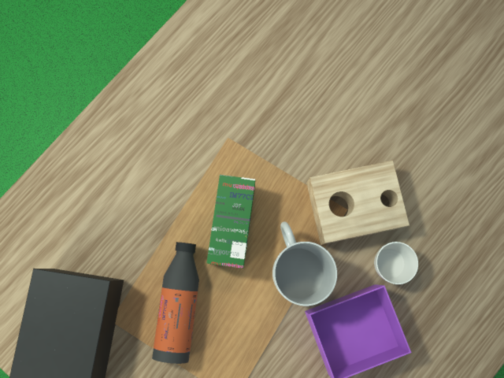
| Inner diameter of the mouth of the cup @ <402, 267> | 2.3 inches |
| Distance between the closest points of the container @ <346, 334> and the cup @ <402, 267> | 0.3 inches |
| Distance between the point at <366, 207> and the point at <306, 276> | 5.5 inches |
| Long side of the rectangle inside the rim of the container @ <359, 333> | 4.4 inches |
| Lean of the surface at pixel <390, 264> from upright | 90 degrees |
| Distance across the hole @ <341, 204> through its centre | 1.5 inches |
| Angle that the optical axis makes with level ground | 81 degrees |
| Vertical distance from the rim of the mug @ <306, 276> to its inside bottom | 3.9 inches |
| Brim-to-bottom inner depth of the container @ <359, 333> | 2.3 inches |
